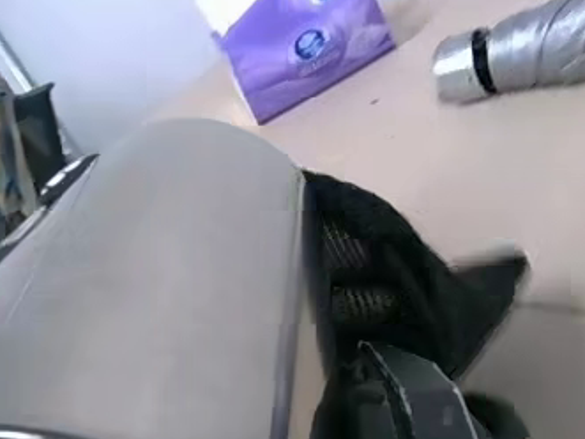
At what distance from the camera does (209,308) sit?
0.07m

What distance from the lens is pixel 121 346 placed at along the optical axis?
0.201 feet

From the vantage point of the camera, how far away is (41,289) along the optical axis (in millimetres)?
69

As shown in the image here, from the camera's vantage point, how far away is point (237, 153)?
4.13 inches

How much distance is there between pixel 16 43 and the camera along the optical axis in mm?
1201

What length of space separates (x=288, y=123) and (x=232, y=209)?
0.39 metres

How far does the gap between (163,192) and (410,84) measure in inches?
14.40

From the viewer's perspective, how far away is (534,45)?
33.7 cm

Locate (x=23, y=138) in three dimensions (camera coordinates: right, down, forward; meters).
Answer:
(-0.387, -0.116, 0.994)

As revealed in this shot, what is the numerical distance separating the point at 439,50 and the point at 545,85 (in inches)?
2.20

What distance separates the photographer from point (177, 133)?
105 millimetres

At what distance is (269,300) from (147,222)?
0.056 feet

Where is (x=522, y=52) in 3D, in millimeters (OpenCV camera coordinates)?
(107, -78, 342)

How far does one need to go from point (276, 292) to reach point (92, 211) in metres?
0.03

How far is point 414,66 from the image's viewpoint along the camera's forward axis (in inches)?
17.83

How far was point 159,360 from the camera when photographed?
6.1 cm

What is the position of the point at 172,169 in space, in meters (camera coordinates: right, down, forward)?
(-0.016, -0.007, 0.093)

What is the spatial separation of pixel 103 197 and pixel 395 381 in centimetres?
4.2
